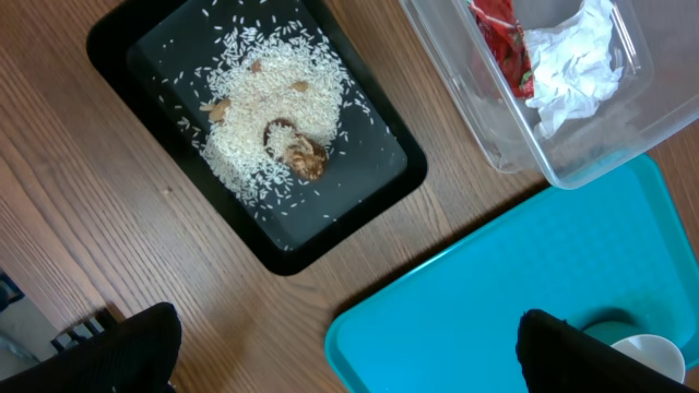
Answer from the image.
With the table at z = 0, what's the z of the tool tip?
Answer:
274 millimetres
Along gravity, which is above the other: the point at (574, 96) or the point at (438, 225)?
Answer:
The point at (574, 96)
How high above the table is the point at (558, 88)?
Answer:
25 millimetres
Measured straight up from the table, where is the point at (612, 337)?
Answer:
34 millimetres
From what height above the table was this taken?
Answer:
360 millimetres
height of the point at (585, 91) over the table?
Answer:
29 millimetres
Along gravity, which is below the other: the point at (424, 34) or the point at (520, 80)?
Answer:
The point at (424, 34)
